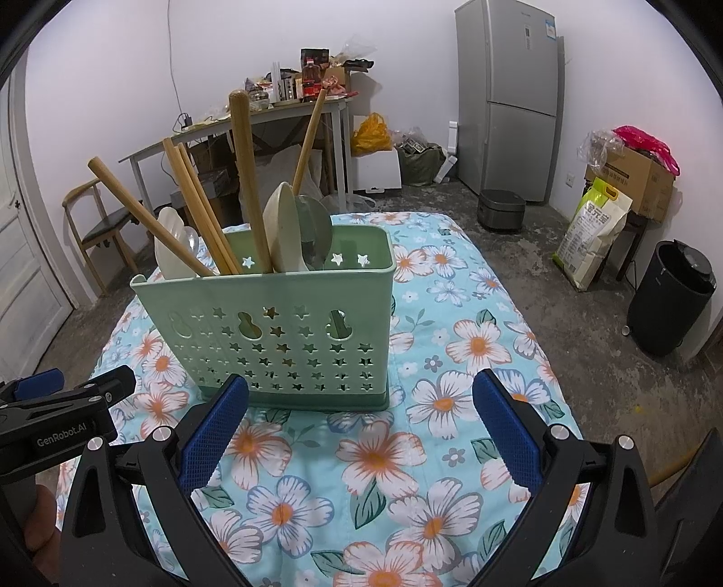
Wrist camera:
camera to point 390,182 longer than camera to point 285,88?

yep

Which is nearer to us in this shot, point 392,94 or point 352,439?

point 352,439

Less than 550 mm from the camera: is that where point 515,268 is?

nope

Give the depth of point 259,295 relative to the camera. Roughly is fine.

152 mm

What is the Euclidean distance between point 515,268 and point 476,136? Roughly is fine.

1124 mm

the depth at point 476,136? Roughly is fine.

1617 mm

